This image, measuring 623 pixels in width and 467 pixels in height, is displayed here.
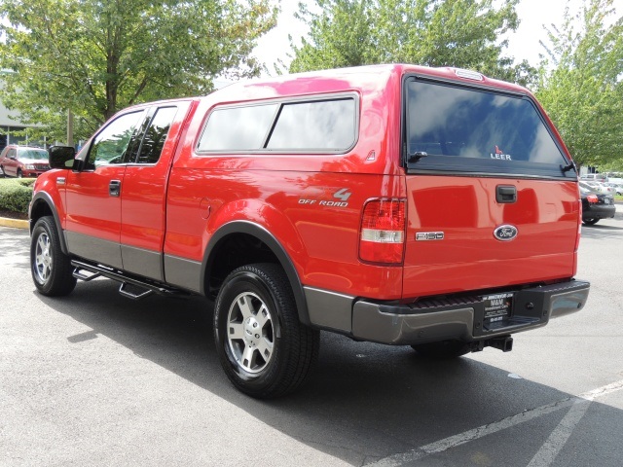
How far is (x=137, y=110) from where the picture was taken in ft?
18.7

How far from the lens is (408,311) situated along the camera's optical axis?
3.38 m

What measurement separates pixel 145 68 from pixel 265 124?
940 cm

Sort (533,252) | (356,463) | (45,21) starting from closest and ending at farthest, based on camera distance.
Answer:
(356,463) → (533,252) → (45,21)

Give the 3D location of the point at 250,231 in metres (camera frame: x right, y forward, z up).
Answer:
(-0.39, 4.07, 0.02)

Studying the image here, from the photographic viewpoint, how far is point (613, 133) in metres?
27.8

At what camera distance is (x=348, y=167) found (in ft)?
11.7

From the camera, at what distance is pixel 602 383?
4789 millimetres

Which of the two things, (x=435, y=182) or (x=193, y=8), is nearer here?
(x=435, y=182)

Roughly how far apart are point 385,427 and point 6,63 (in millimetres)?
12048

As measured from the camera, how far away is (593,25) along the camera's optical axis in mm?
28656

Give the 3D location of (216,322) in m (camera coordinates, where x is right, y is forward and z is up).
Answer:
(-0.66, 4.40, -0.62)

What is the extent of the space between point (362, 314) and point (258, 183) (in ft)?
3.87

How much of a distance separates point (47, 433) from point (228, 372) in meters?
1.22

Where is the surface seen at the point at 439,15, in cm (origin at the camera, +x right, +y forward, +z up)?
(394, 1945, 672)

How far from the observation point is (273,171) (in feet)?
13.1

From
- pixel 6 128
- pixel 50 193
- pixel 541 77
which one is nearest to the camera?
pixel 50 193

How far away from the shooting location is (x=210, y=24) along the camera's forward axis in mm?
14297

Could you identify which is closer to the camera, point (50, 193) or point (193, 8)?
point (50, 193)

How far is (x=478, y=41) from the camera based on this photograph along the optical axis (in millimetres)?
20453

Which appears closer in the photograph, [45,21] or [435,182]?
[435,182]

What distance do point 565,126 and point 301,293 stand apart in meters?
26.1

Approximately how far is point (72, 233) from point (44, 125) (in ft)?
51.8
